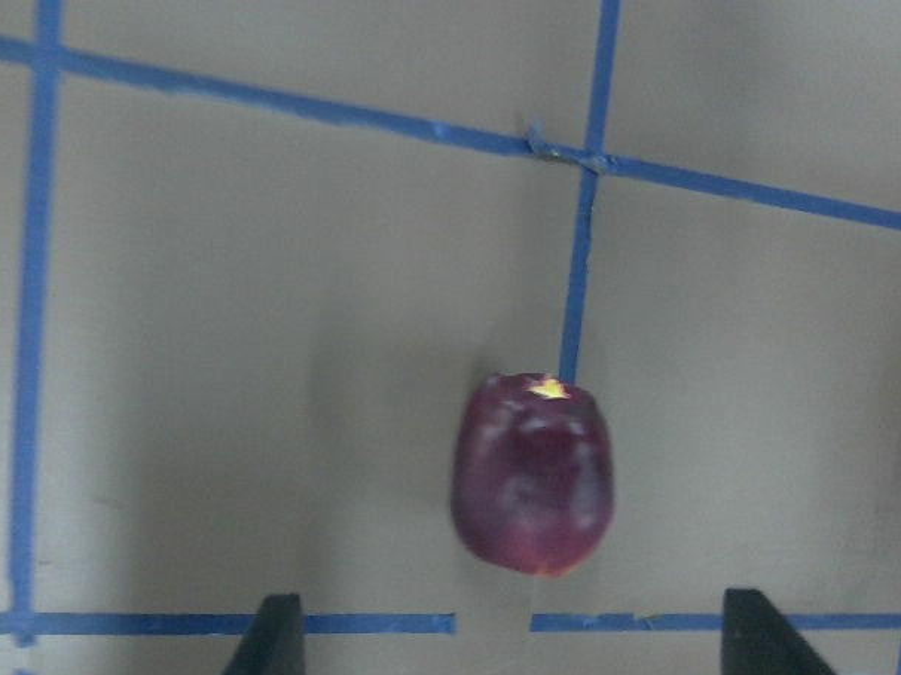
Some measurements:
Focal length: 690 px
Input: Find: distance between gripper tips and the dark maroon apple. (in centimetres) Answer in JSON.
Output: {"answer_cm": 13.8}
